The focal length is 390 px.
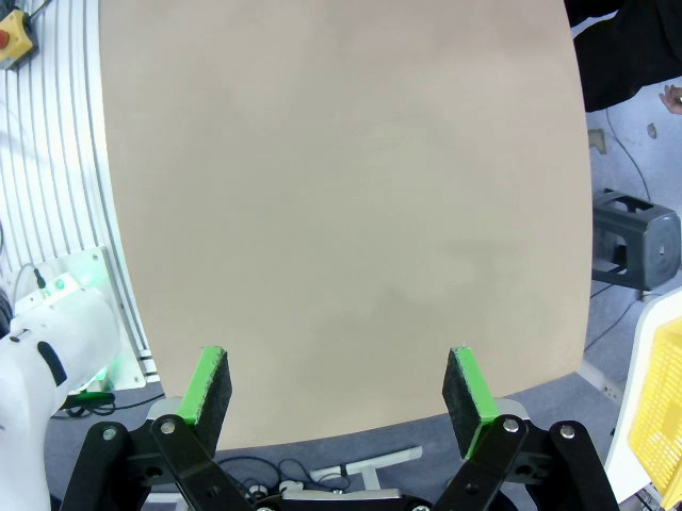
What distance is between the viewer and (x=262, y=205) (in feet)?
1.325

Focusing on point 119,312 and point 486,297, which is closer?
point 486,297

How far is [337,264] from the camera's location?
428 mm

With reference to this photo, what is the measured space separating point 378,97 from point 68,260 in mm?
523

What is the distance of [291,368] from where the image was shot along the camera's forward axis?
45.0cm

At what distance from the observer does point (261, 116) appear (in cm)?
38.2

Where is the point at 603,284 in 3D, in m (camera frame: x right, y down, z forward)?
(1.220, 0.101, 1.523)

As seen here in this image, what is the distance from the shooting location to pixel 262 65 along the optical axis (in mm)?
369

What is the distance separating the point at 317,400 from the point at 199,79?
404 millimetres

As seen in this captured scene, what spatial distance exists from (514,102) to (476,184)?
0.117m

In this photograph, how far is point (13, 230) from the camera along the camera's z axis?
0.487 m

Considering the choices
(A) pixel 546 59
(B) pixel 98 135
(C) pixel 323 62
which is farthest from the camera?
(B) pixel 98 135

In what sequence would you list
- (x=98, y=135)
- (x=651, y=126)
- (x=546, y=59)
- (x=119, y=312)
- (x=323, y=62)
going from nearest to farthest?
(x=323, y=62) → (x=546, y=59) → (x=98, y=135) → (x=119, y=312) → (x=651, y=126)

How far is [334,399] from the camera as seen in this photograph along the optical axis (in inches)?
18.36

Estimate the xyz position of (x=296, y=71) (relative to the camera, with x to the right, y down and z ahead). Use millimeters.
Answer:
(-50, -204, 375)

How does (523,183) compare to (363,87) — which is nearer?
(363,87)

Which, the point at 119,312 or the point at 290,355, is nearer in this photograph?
the point at 290,355

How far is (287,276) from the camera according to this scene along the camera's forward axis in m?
0.424

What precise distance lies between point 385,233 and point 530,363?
11.43 inches

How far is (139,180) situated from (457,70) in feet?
1.251

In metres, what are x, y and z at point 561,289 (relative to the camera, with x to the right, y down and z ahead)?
(0.300, 0.036, 0.475)

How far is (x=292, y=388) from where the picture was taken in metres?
0.456

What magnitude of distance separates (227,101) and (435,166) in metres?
0.239
